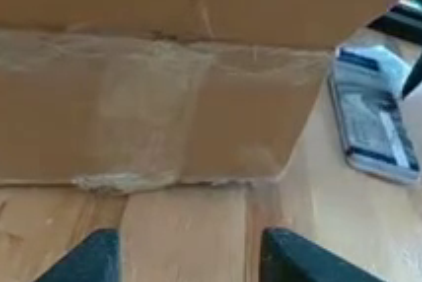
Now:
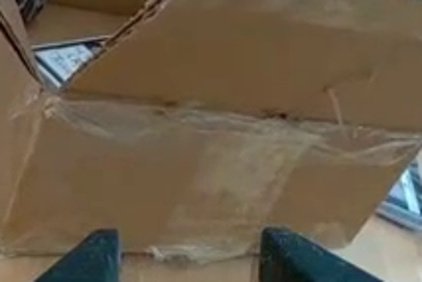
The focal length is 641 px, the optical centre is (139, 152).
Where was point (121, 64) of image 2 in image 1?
moved
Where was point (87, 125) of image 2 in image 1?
moved
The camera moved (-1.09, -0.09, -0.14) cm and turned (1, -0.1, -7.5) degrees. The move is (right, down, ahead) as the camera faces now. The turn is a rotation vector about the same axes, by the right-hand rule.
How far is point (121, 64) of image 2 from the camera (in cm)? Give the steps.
In image 1: it moved, so can't triangulate
Depth by eye ≈ 21.8 cm
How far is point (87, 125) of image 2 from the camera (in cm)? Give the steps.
In image 1: it moved, so can't triangulate
Depth by eye ≈ 24.3 cm
